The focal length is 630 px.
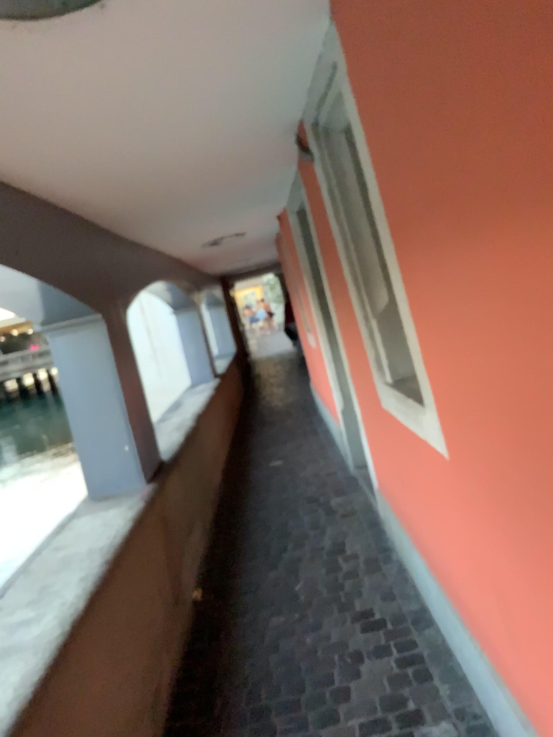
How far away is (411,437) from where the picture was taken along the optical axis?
2080mm

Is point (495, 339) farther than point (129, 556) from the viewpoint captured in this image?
No

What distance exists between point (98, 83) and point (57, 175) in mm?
764

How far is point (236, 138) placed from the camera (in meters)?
2.36

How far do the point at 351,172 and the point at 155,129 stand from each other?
0.64m

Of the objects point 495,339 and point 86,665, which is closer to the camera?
point 495,339

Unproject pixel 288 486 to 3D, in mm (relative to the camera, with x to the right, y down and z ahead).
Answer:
(93, 905, 4488)

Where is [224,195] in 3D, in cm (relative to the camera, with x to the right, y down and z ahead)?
(-27, -89, 338)

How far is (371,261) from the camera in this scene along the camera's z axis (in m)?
2.19

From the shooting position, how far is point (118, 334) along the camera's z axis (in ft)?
10.2

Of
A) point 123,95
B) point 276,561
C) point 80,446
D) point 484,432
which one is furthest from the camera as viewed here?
point 276,561

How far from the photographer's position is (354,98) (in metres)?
1.47

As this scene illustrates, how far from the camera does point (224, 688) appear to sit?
236 centimetres

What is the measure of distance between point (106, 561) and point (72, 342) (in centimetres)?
118

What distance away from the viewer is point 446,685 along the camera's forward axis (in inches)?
82.4

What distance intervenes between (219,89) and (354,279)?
918 millimetres

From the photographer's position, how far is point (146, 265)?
4375 mm

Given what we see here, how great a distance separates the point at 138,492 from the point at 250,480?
73.4 inches

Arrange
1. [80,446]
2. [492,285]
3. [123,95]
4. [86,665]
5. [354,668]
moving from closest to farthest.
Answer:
1. [492,285]
2. [123,95]
3. [86,665]
4. [354,668]
5. [80,446]

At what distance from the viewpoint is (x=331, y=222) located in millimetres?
2486

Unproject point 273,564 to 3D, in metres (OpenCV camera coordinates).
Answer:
(-0.01, 1.08, 3.31)

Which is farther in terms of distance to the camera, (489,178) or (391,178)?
(391,178)

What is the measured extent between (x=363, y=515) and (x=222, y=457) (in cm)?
157
